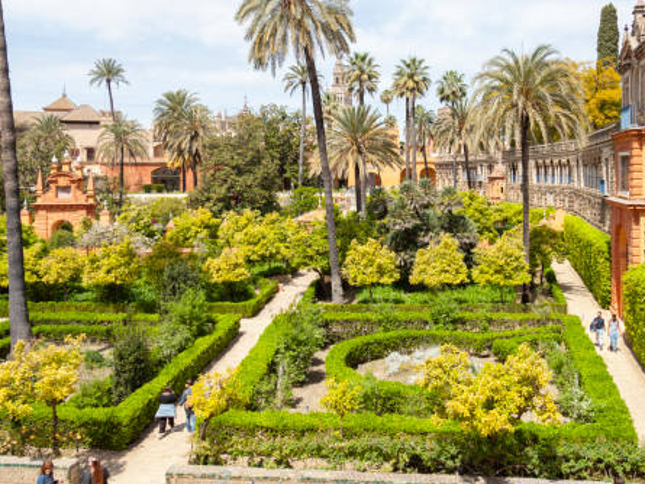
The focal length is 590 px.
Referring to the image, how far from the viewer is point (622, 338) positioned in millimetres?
24363

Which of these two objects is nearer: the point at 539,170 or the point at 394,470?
the point at 394,470

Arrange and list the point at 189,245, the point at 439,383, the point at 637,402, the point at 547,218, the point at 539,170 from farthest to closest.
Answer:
the point at 539,170, the point at 547,218, the point at 189,245, the point at 637,402, the point at 439,383

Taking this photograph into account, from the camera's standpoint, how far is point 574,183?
4818 cm

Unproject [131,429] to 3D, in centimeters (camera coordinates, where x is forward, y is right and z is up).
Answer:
(1451, -479, -469)

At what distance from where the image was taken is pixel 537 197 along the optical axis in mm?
59915

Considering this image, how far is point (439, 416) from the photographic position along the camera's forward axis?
40.4 feet

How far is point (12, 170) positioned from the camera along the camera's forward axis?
750 inches

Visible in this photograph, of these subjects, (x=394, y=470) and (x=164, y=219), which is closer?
(x=394, y=470)

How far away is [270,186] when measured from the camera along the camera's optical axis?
5412 cm

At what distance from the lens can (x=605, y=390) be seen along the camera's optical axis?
50.3 feet

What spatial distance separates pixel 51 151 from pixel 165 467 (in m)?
53.6

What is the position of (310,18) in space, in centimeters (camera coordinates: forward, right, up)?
(2641, -54, 1011)

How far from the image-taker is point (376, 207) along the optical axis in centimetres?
3720

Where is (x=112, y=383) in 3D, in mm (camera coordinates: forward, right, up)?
(16583, -6028, -4045)

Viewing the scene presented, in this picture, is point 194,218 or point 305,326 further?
point 194,218

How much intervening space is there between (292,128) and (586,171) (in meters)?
37.4

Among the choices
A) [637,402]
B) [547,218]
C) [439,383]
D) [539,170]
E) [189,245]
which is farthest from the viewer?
[539,170]

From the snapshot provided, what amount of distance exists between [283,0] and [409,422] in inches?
786

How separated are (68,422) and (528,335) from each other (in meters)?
15.3

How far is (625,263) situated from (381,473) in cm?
1890

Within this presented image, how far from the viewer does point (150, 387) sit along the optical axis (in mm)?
16207

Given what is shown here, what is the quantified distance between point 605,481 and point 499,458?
1.97 metres
